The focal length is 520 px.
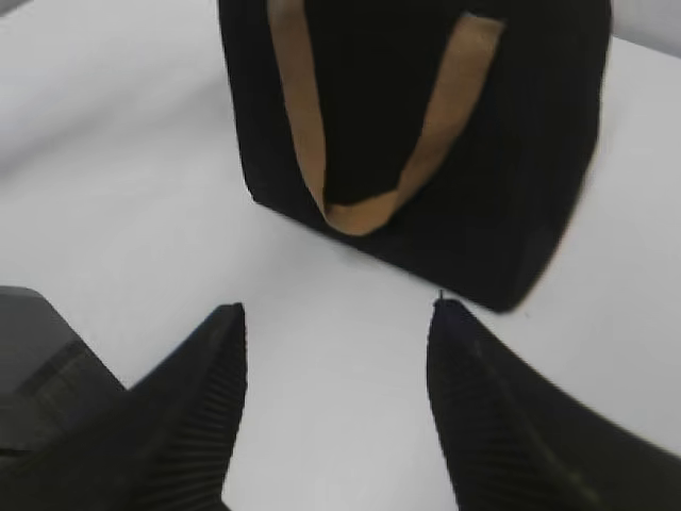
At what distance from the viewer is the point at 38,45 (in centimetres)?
65.2

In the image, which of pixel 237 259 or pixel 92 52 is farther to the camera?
pixel 92 52

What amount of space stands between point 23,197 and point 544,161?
46.5 centimetres

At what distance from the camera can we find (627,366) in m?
0.337

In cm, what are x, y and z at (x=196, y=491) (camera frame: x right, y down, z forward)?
(-2.4, 4.1, 8.4)

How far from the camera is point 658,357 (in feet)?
1.108

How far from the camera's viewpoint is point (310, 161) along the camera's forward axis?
0.360 m

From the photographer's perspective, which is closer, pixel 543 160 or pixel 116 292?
pixel 543 160

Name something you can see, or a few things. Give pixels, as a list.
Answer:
- bag (426,106)

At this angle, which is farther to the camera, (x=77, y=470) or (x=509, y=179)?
(x=509, y=179)

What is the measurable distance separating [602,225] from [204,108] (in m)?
0.388

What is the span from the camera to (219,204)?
46.4cm

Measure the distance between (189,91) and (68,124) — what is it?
131mm

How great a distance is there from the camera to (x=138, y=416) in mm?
75

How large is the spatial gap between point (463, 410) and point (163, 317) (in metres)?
0.352

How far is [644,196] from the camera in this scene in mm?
409

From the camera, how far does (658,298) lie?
36.0 cm

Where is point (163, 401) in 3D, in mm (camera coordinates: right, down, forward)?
(-27, 25, 79)
